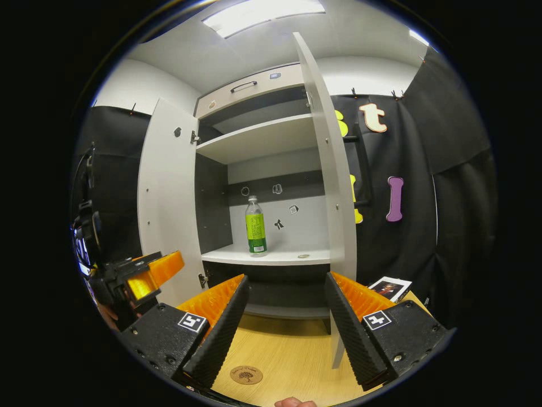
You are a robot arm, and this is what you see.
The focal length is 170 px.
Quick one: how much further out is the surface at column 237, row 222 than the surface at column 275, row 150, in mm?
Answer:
Around 133 mm, I think.
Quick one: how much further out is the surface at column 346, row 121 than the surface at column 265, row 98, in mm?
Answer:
Around 325 mm, I think.
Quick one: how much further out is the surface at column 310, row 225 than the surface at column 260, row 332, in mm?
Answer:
Around 282 mm, I think.
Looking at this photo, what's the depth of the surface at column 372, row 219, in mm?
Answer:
The depth is 813 mm.
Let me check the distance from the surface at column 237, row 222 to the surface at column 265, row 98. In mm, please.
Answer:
Roughly 656 mm.
